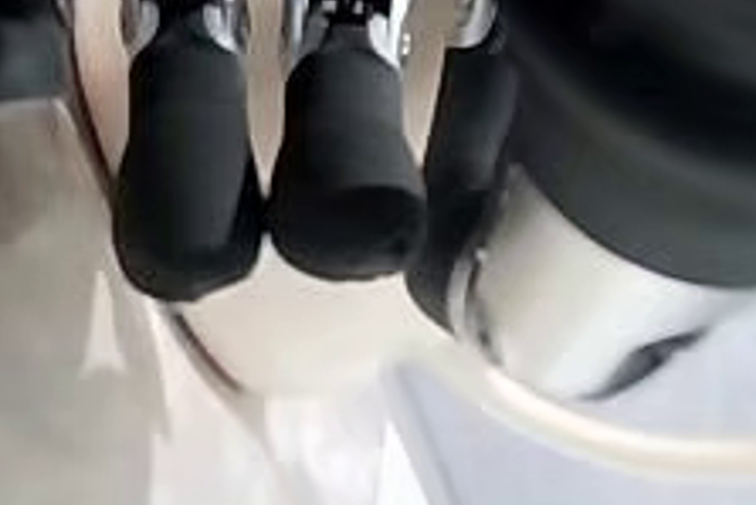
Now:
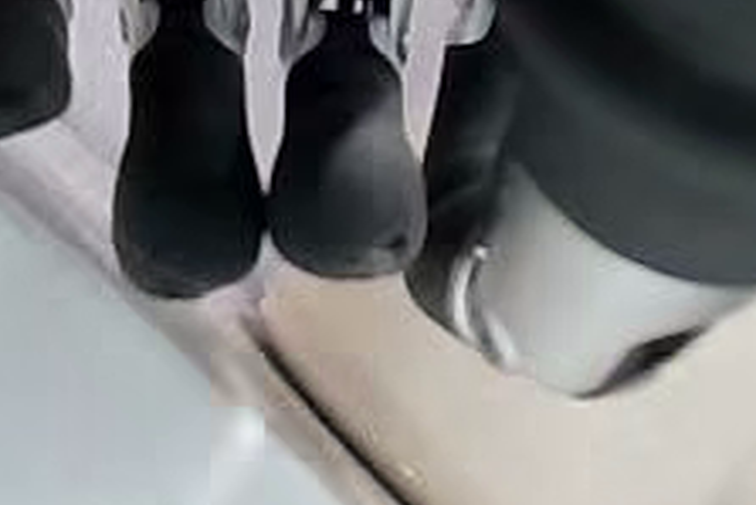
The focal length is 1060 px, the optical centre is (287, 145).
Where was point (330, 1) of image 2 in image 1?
on the gripper
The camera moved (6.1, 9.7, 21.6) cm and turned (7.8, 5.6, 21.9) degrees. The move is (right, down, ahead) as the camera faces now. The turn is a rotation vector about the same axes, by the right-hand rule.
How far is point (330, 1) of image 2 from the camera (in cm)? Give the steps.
In image 1: it moves with the camera, so can't triangulate
Estimated depth ≈ 14.2 cm
